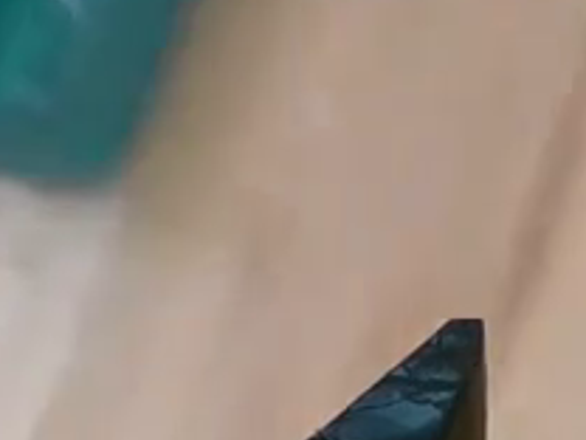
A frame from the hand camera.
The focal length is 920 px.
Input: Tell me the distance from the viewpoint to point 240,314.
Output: 0.343 m
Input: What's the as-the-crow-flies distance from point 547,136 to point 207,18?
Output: 0.184 m
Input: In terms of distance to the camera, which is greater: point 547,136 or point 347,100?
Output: Point 347,100
